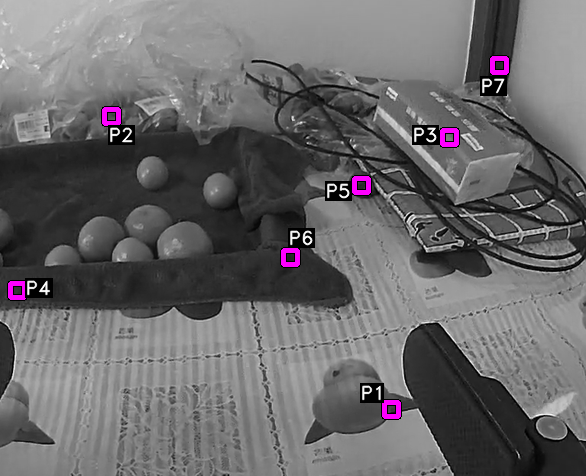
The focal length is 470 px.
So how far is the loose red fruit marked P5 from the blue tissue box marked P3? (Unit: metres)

0.102

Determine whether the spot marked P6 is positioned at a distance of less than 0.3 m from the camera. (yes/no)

no

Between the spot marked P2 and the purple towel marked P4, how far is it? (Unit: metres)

0.287

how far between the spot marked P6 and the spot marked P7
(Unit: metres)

0.521

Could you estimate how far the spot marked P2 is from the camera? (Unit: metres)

0.531

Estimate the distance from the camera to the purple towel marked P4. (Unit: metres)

0.319

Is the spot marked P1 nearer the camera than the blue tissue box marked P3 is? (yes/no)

yes

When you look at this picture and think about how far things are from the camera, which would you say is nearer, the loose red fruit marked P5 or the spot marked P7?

loose red fruit marked P5

